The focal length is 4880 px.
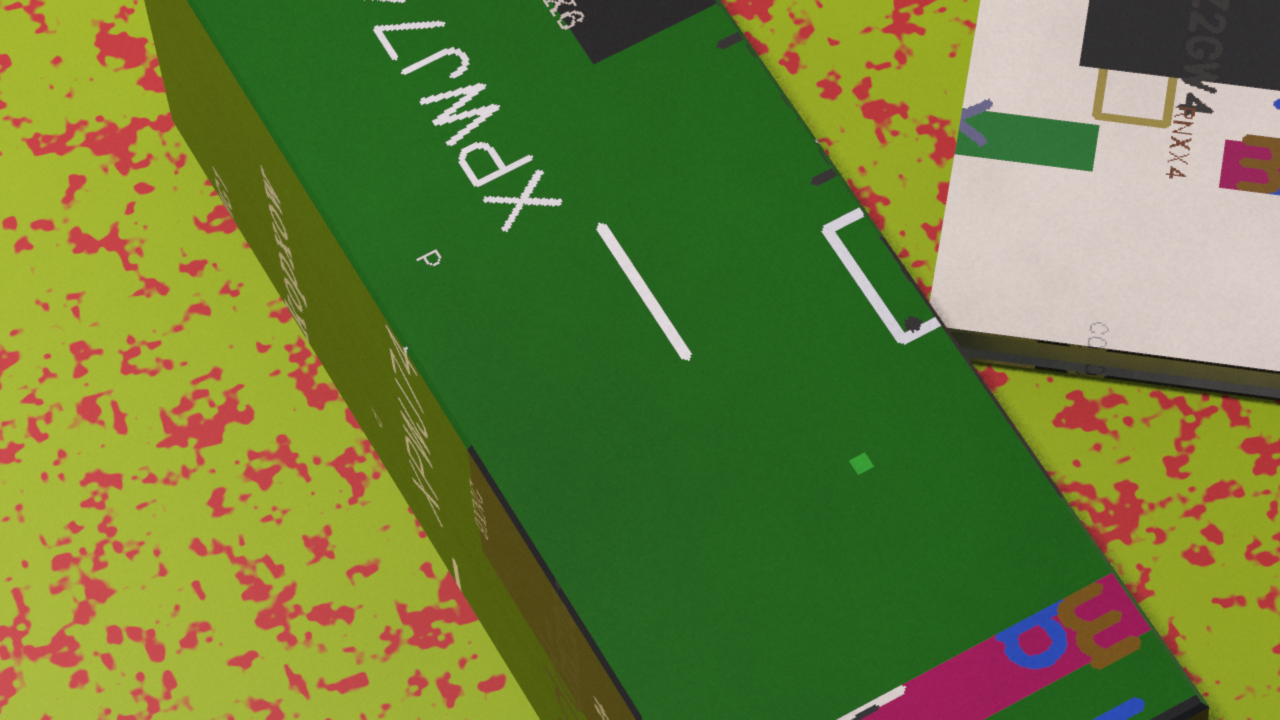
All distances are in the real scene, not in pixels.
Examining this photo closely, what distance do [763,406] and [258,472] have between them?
108 millimetres

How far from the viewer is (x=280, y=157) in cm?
71.9

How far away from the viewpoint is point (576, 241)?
0.71 metres

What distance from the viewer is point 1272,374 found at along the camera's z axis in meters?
0.76

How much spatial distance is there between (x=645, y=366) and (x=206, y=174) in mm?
123

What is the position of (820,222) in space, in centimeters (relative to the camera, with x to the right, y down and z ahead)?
(2.6, -2.0, 70.5)

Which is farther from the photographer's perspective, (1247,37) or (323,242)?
(1247,37)

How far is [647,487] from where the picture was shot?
685 millimetres

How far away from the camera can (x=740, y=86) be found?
717mm

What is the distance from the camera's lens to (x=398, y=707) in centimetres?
74.4

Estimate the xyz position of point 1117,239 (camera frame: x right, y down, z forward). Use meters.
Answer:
(0.075, -0.019, 0.768)

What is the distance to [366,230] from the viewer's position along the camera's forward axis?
27.87 inches

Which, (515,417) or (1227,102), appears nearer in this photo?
(515,417)

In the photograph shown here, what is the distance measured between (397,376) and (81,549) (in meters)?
0.07

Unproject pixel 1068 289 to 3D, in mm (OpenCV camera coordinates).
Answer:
(67, -11, 764)

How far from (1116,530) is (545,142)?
11.2 centimetres

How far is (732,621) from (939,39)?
0.515 ft

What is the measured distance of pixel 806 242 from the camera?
704 mm

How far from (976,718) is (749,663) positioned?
0.105 feet

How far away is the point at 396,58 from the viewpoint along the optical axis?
28.44 inches
